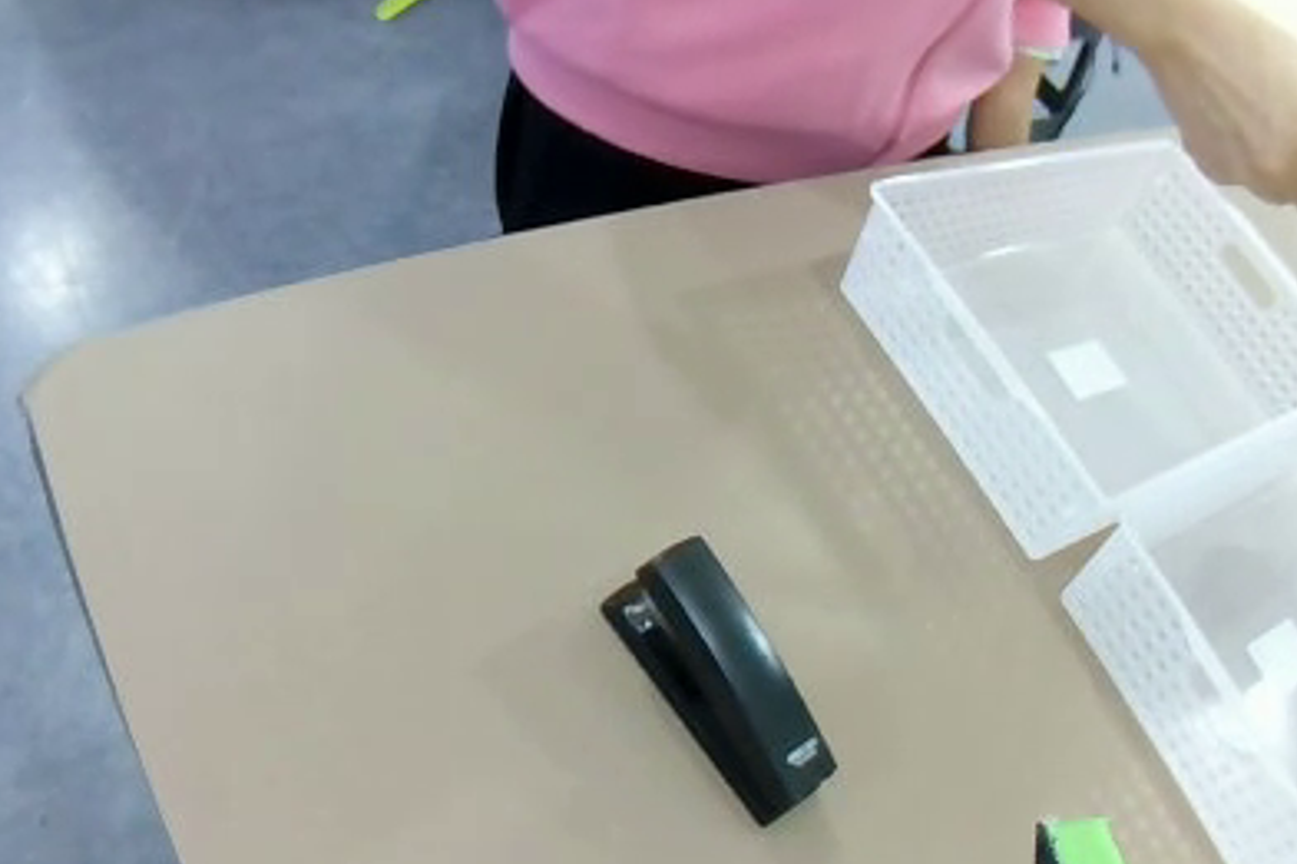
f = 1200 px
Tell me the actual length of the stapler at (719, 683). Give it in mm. My estimate is 114 millimetres.
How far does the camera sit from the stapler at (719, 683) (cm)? It's about 46.7 centimetres away.
